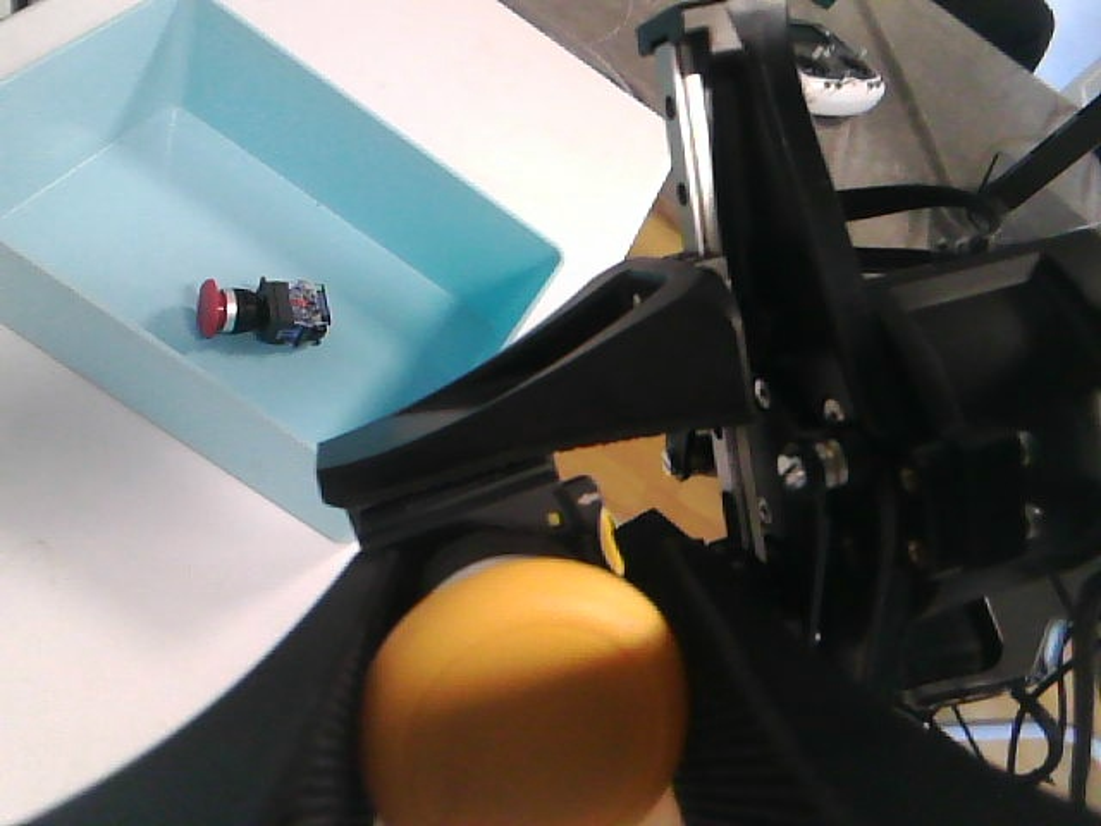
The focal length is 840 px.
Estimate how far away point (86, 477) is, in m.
0.48
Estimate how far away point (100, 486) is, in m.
0.48
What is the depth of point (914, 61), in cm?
134.2
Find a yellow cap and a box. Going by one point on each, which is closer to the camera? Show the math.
Yellow cap: at (523, 689), depth ≈ 9.0 cm
Box: at (430, 372), depth ≈ 61.7 cm
Compare the depths: 9.0 < 61.7
Answer: yellow cap
